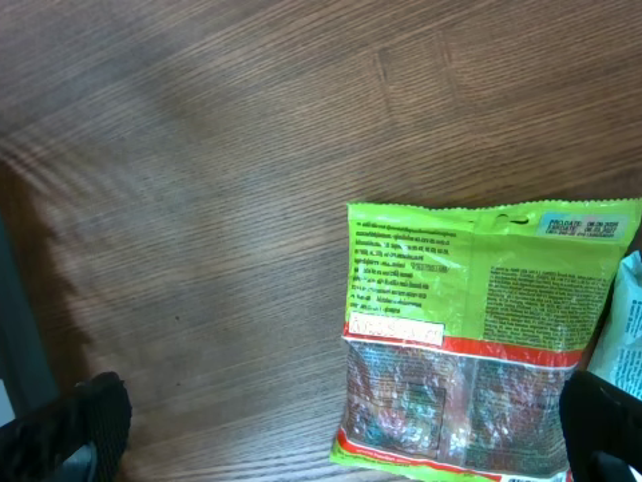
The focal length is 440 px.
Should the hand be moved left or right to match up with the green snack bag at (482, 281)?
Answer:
right
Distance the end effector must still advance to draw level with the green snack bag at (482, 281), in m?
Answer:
0.118
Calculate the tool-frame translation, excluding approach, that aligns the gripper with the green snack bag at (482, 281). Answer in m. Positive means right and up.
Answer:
0.068, -0.042
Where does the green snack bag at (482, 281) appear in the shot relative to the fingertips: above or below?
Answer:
above
